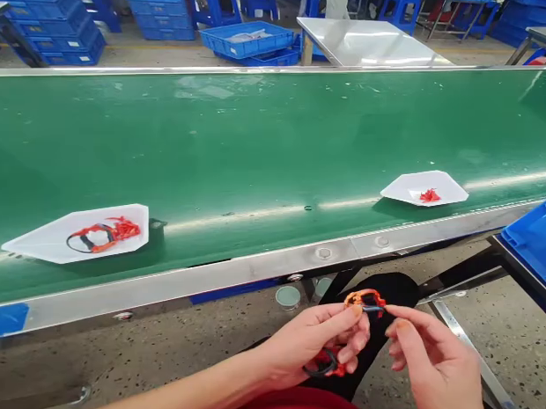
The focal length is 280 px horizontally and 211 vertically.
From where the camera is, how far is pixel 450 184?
38.3cm

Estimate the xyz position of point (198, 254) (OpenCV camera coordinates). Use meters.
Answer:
(-0.086, 0.080, 0.357)

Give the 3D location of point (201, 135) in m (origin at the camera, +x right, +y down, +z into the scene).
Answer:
(-0.120, -0.163, 0.524)

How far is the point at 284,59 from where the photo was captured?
2252 millimetres

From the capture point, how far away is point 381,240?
33.6cm

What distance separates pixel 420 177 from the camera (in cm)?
39.3

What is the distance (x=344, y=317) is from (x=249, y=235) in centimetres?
17.3

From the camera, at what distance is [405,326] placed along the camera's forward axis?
0.234 metres

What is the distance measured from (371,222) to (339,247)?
7.5cm

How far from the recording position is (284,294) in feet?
2.745

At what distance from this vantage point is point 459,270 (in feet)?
1.481

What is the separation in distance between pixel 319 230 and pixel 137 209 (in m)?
0.227

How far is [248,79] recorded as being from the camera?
65.7 cm

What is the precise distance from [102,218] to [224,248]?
15.1 cm

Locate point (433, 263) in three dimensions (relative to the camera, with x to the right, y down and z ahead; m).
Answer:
(0.672, 0.335, 1.049)

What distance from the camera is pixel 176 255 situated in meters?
0.361
